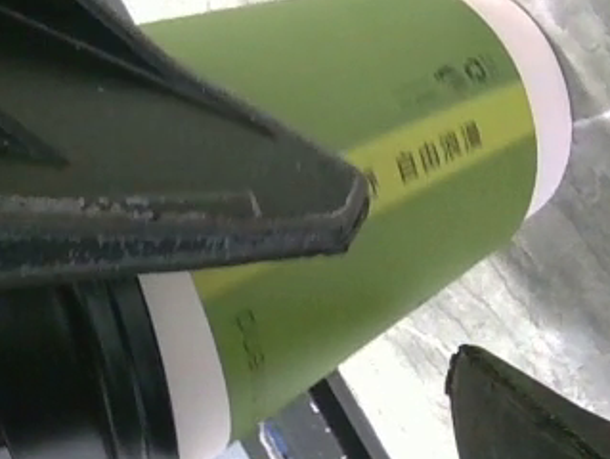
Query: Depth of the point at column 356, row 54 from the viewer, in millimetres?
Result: 126
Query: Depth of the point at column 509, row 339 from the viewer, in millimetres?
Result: 203
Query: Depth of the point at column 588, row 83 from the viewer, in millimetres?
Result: 155
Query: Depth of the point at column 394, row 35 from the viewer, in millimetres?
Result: 133
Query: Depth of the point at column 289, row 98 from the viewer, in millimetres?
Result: 115
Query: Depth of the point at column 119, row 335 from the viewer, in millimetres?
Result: 91
